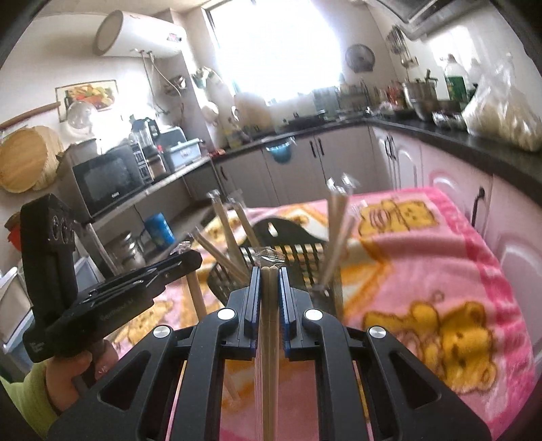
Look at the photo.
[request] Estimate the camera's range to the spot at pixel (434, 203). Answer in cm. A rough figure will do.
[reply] 43 cm
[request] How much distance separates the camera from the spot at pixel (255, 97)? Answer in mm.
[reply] 1802 mm
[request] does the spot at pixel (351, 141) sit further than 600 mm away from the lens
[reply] yep
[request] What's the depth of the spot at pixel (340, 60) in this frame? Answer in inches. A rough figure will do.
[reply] 56 in
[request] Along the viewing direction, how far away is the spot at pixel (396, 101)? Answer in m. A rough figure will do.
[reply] 1.21 m
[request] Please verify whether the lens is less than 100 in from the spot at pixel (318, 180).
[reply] yep
